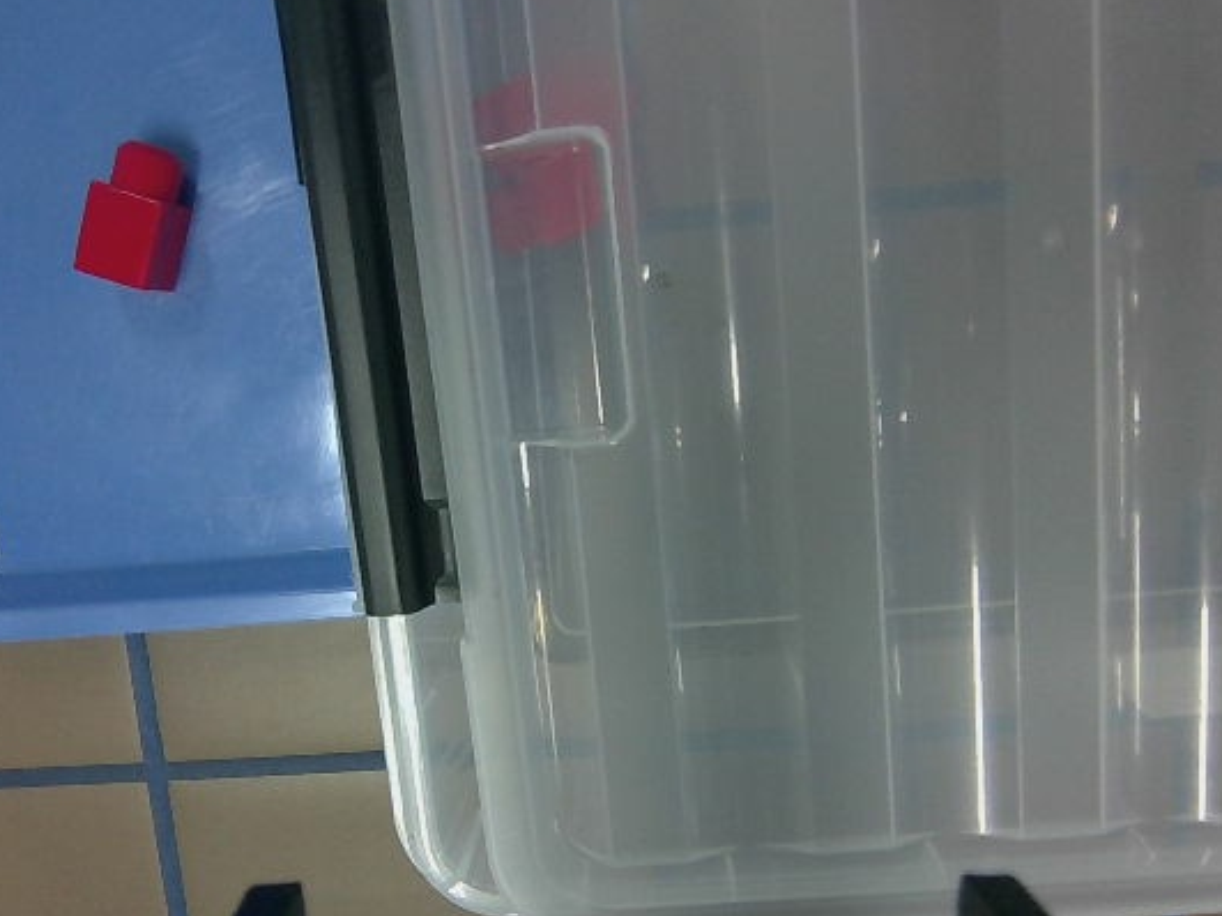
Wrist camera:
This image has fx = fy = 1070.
Operator: How long is the red block at (134, 222), measured along its longest visible side? Give it in inches. Leave out the unit.
Robot: 2
Operator: How far away does the red block at (134, 222) sit from the point where this was shot? Give it in inches. Leave out the unit.
Robot: 17
